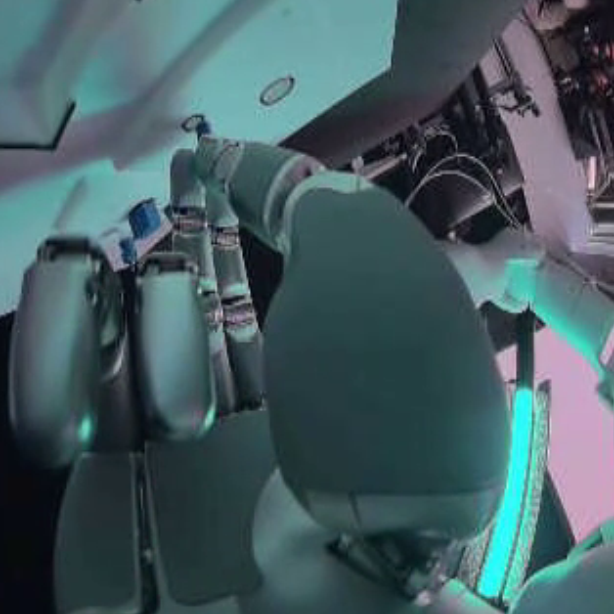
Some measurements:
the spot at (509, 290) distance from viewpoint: 16.3 inches
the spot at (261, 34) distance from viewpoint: 3.2 inches
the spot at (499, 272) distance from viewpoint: 15.8 inches
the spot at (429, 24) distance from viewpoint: 5.7 inches
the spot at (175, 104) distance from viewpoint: 3.6 inches
